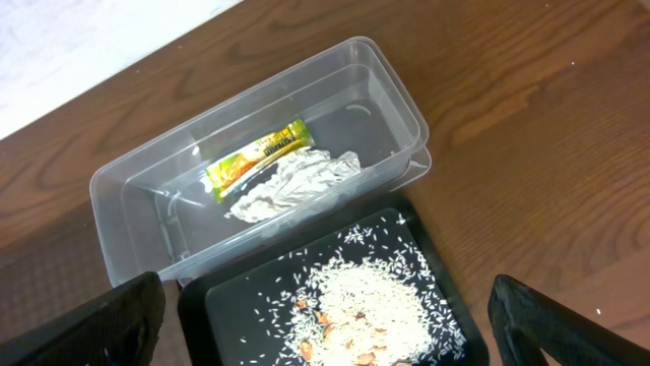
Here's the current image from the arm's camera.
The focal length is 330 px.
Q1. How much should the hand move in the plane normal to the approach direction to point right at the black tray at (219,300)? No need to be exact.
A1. 12 cm left, then 21 cm down

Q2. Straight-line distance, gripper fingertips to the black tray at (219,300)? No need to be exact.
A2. Around 32 cm

